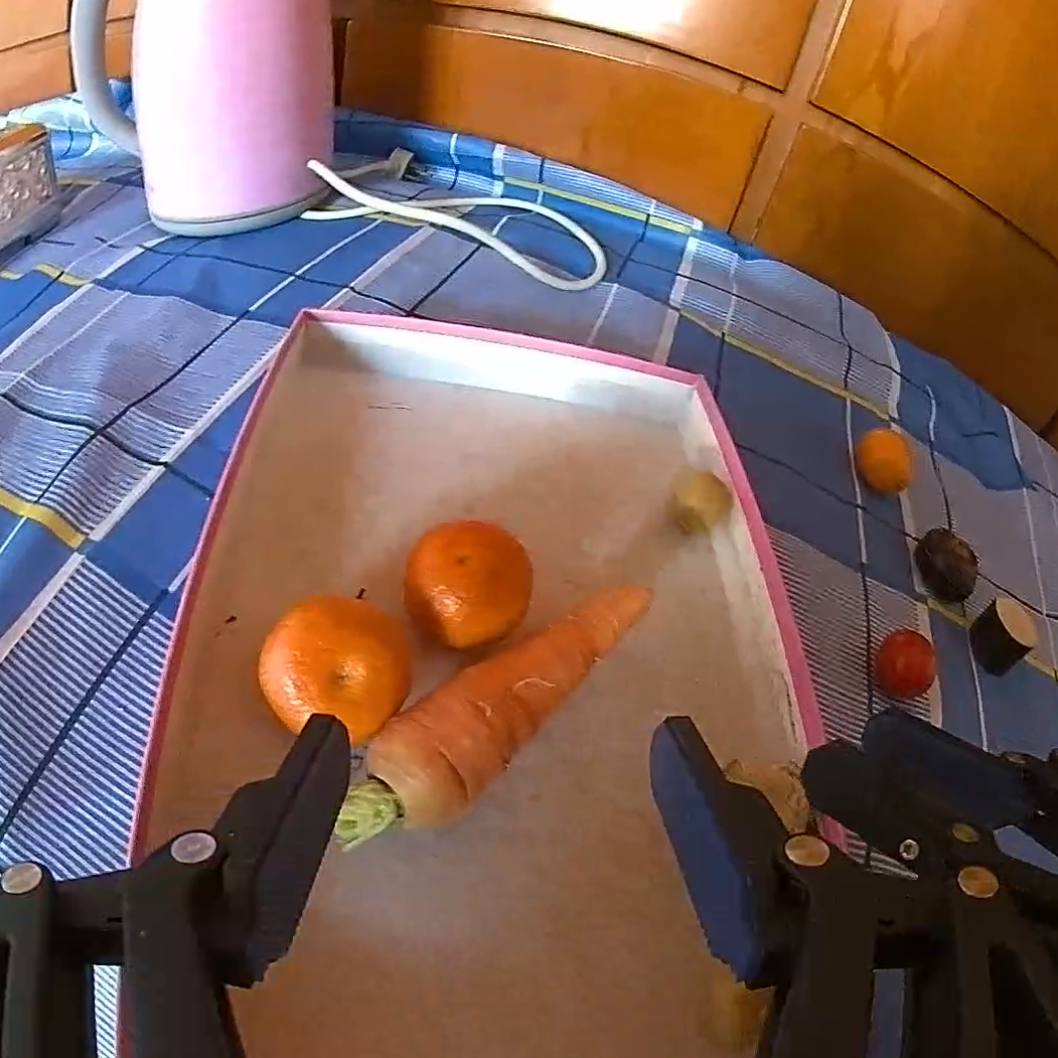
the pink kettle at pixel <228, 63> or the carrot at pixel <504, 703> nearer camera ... carrot
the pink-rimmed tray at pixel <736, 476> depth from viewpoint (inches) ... 9.4
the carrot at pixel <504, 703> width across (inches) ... 1.0
